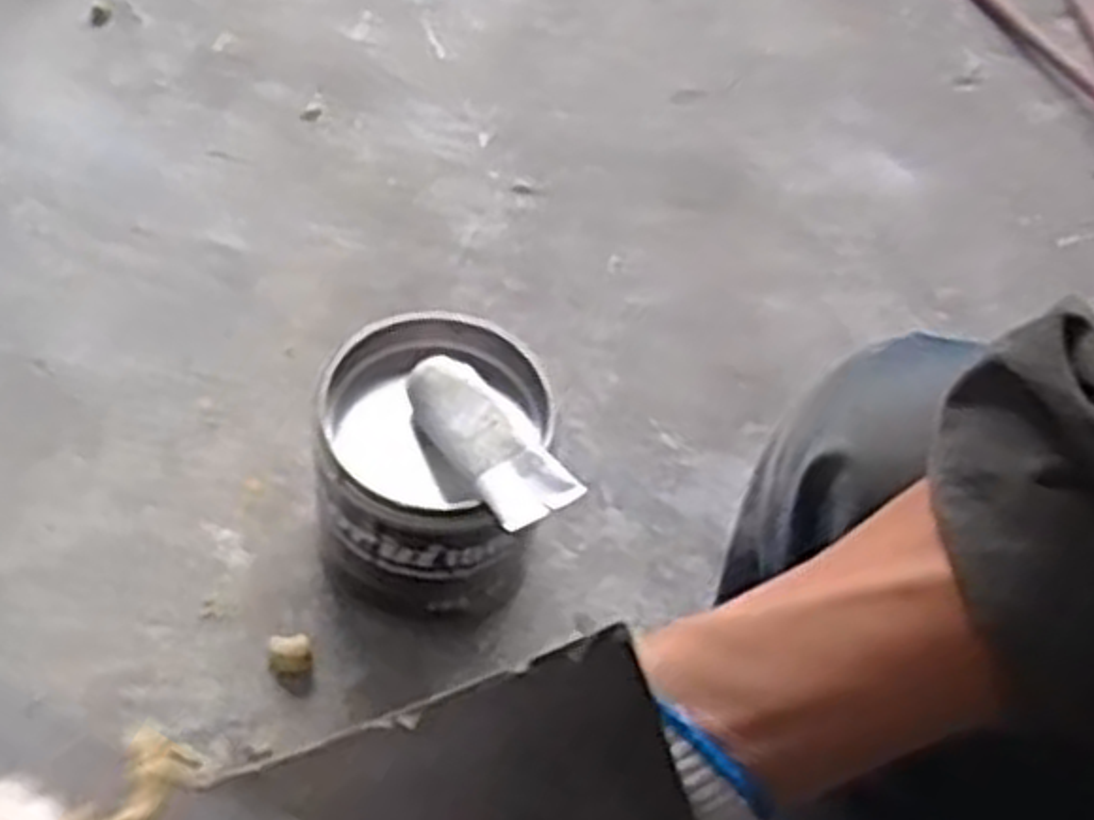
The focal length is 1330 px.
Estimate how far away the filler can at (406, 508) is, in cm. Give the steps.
Edges: (437, 311), (439, 621)
True size ≈ 20.4 cm
Size in the image = √((439 − 437)² + (621 − 311)²) = 310 px
Depth = focal length × true size ÷ size in the image = 1330 × 20.4 ÷ 310 = 87.5 cm
